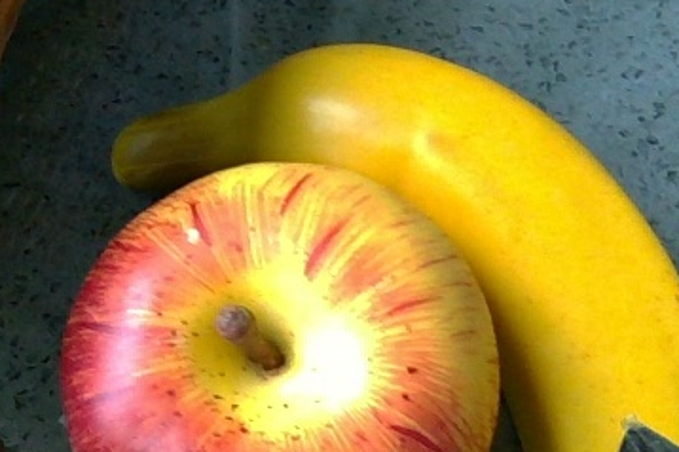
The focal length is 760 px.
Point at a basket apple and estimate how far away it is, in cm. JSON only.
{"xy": [283, 376], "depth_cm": 11.7}
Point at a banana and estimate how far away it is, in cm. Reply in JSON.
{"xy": [600, 329], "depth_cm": 13.6}
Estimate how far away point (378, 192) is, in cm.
12.0
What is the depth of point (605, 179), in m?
0.145
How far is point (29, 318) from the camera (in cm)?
17.9
